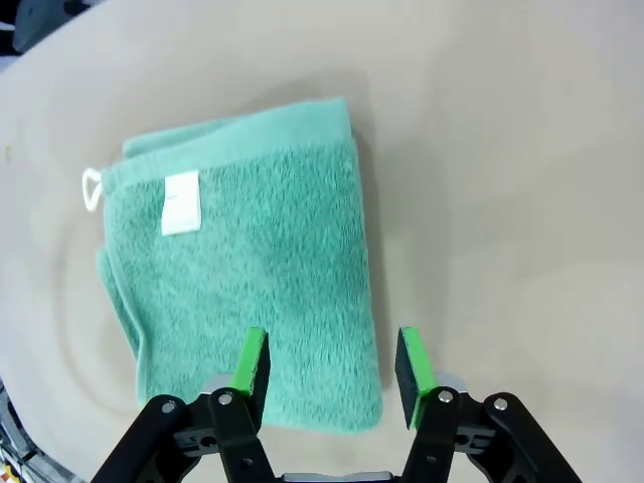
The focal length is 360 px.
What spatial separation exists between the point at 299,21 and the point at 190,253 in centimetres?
14.2

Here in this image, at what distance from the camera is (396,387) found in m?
0.213

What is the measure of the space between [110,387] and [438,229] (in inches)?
13.18

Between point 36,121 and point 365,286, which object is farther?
point 36,121

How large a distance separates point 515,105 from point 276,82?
0.129 metres

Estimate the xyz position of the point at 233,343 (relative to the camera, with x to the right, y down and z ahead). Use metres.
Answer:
(-0.051, 0.054, 0.199)

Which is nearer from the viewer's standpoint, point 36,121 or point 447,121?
point 447,121

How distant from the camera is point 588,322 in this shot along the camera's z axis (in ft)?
0.557

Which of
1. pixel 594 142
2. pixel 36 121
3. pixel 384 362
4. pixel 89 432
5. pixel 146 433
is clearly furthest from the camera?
pixel 89 432

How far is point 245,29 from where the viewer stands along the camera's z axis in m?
0.184

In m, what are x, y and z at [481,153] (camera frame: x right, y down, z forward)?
(0.080, -0.048, 0.168)

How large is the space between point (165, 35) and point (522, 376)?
0.315 metres

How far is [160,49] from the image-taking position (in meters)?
0.202

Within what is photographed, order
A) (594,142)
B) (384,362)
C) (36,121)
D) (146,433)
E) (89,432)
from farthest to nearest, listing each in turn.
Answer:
(89,432)
(36,121)
(384,362)
(594,142)
(146,433)

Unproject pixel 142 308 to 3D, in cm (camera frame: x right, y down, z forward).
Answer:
(-11.5, 3.8, 21.0)

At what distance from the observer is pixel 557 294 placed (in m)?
0.172

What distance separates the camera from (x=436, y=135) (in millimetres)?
173

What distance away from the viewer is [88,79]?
22.4cm

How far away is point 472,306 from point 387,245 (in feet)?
0.192

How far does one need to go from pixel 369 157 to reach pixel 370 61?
5.1cm

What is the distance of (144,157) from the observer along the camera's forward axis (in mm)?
195

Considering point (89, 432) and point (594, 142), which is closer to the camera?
point (594, 142)

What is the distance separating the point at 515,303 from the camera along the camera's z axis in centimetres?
18.1
